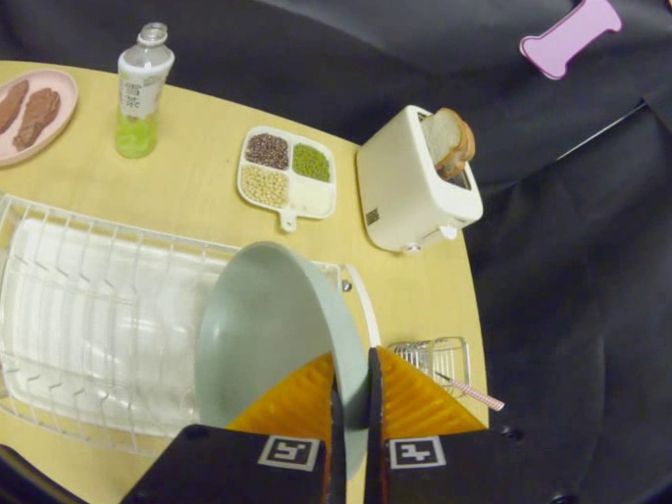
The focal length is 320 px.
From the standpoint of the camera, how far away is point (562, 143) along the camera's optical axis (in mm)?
699

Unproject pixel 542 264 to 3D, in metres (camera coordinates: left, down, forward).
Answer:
(-0.604, 0.053, 0.792)

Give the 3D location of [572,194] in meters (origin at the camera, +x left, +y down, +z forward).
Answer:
(-0.691, -0.182, 0.723)

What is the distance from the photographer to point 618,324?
541 mm

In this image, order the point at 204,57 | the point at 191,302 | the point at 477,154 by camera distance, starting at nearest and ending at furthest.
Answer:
the point at 191,302 < the point at 204,57 < the point at 477,154

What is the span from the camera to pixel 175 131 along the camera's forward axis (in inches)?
16.36

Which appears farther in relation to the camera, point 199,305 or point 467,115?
point 467,115

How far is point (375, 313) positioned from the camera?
1.598 feet

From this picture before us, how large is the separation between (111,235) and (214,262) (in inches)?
5.54

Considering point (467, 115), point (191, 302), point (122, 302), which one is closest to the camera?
point (122, 302)

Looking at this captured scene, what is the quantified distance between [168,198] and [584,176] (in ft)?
3.33

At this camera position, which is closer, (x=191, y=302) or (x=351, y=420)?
(x=351, y=420)

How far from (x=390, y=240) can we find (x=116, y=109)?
21.05 inches

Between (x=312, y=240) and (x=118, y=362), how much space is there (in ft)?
1.12

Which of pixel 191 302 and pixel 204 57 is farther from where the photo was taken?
pixel 204 57

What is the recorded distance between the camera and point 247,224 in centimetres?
42.9

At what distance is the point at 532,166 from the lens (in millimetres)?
818

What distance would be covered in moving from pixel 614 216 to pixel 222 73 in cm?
102.4

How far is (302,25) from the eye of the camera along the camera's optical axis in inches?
15.87

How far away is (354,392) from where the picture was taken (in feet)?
0.36

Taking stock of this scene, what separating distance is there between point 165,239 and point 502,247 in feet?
3.11

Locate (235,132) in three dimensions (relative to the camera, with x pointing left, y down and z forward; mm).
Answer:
(176, -229, 486)

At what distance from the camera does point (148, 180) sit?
1.191 feet
